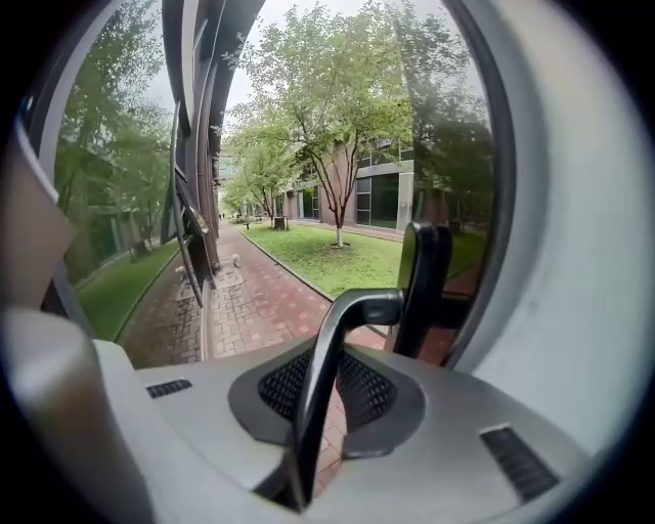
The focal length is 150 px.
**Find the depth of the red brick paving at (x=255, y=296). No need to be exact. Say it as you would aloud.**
Two hundred thirteen centimetres.

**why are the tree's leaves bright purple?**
They aren't, they're green.

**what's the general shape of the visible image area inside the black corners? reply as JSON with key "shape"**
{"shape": "round"}

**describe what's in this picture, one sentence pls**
A fisheye wrist-camera view past a grey and black gripper toward a brick path, a lawn with leafy trees and a building, with a dark-framed glass panel on the left.

